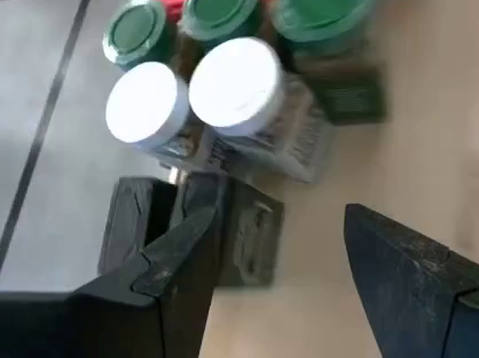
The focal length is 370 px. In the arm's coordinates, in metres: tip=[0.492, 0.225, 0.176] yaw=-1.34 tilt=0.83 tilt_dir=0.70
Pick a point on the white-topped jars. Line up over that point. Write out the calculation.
White-topped jars: at (230, 88)
Going straight down, the gripper lands at: (364, 258)
Gap right in the picture ≈ -0.029 m
Gap up in the picture ≈ 0.062 m
Picture right, in the arm's axes = (cos(yaw), sin(yaw)) = (cos(-1.34), sin(-1.34)) = (0.229, -0.973)
Picture up, in the arm's axes = (-sin(yaw), cos(yaw)) = (0.973, 0.229)
Move = gap right · picture right + gap up · picture up = -0.029 · (0.229, -0.973) + 0.062 · (0.973, 0.229) = (0.054, 0.042) m
Target = tip + move = (0.492, 0.225) + (0.054, 0.042) = (0.546, 0.267) m
Distance to move = √(0.054² + 0.042²) = 0.068 m
Lined up before the move (within 0.02 m)? 0.068 ≥ 0.02, so no
